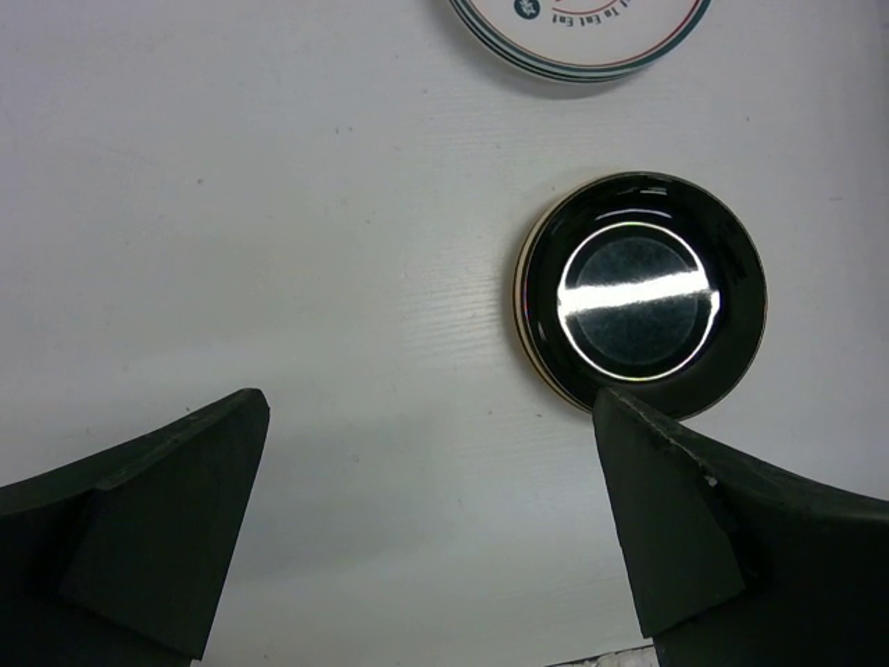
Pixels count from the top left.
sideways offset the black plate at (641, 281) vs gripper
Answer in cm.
12.2 centimeters to the right
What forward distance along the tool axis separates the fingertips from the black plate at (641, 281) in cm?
15.2 centimeters
